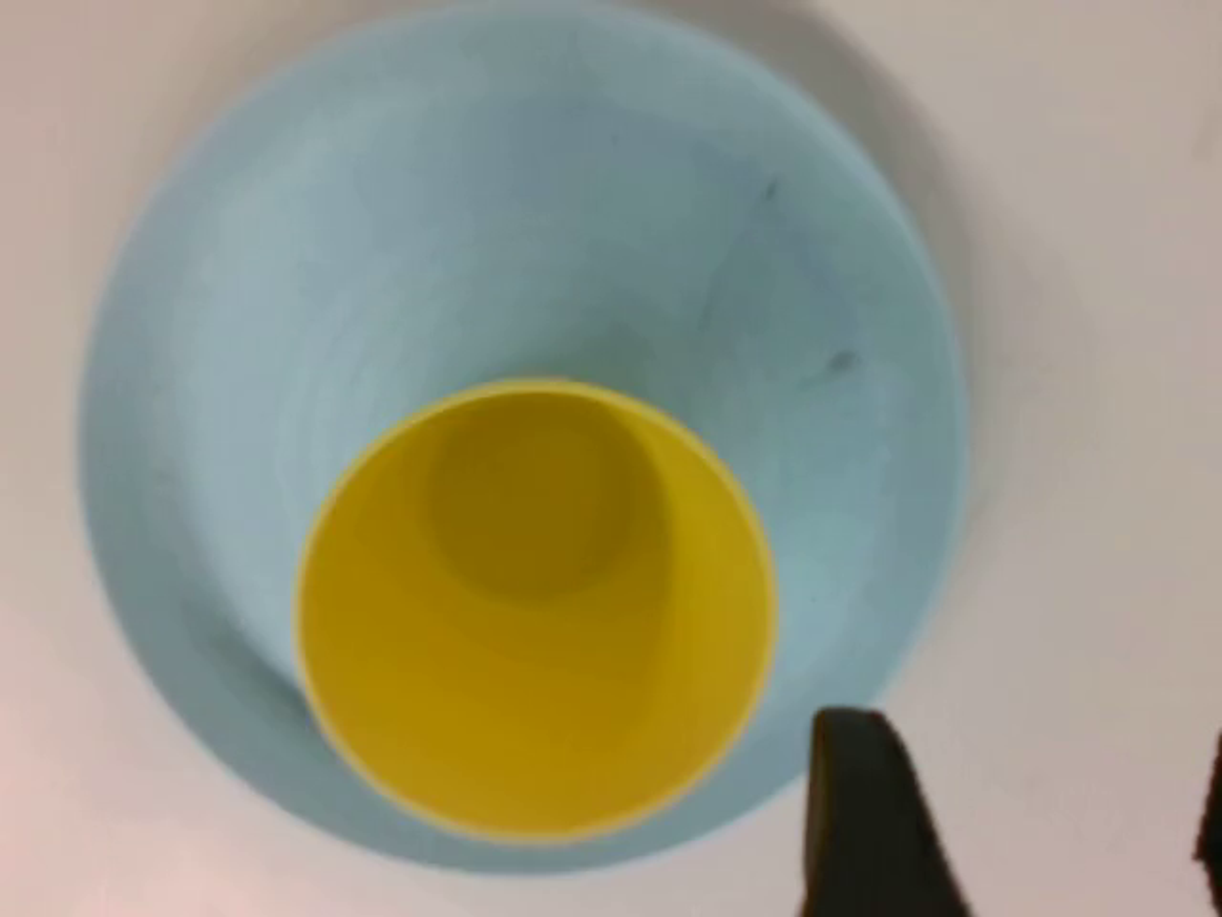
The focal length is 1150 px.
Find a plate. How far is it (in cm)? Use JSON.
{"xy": [472, 195], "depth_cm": 24.7}
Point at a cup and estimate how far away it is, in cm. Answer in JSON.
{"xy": [537, 591], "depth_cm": 27.0}
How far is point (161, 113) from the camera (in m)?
0.242
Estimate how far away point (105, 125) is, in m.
0.242
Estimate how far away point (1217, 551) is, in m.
0.283
